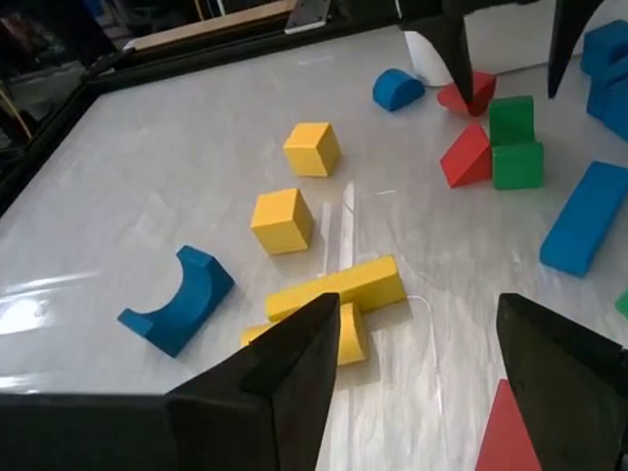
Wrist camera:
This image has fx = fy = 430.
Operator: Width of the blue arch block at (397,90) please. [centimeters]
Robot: 3.5 cm
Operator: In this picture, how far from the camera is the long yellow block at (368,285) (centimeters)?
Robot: 22.9 cm
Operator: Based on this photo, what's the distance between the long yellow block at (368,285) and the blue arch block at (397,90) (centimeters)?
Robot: 19.8 cm
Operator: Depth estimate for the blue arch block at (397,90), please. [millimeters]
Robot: 356 mm
